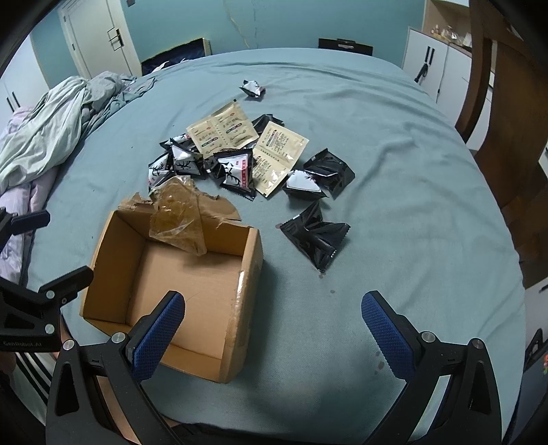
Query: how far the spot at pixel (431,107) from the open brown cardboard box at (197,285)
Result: approximately 26.9 in
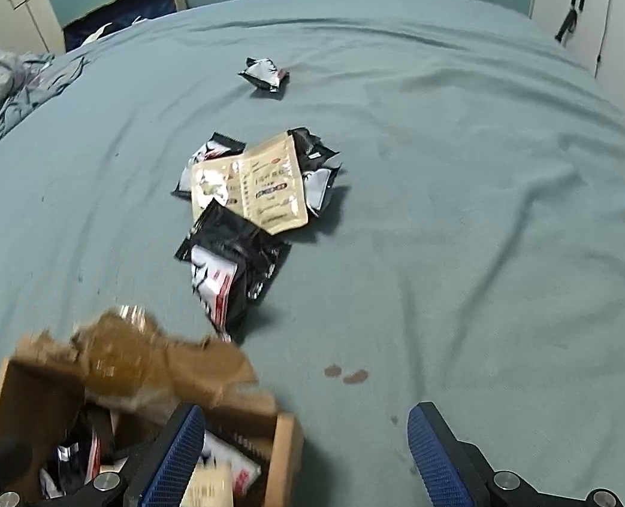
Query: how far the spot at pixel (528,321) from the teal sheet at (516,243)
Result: approximately 2.6 in
